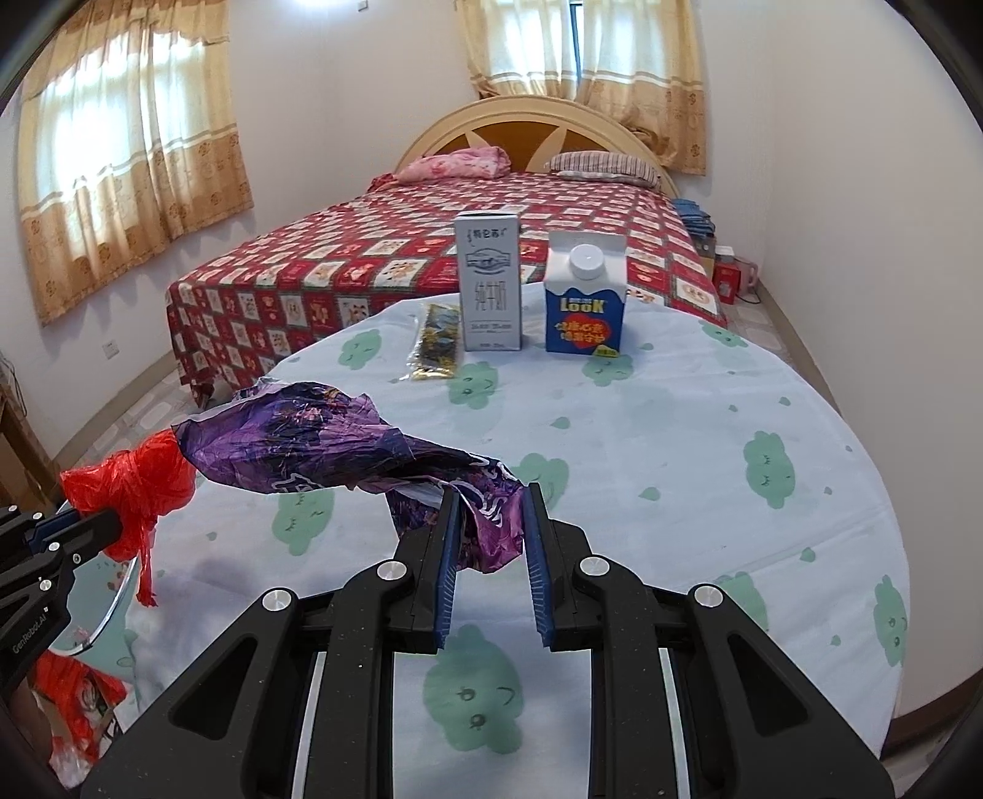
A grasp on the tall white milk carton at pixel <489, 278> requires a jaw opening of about five centimetres.
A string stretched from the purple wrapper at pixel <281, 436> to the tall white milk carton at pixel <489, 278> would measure twenty-five centimetres.
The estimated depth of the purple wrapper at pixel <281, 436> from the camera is twelve centimetres.
